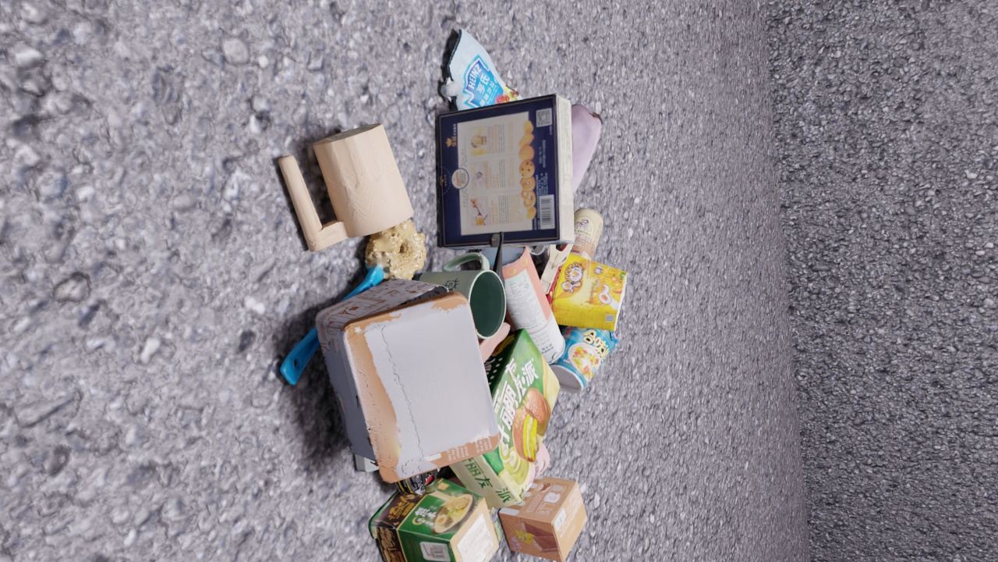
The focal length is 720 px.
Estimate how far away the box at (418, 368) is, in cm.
74.9
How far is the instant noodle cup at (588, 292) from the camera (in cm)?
114.0
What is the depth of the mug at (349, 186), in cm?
77.1
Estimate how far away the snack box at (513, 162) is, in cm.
92.1
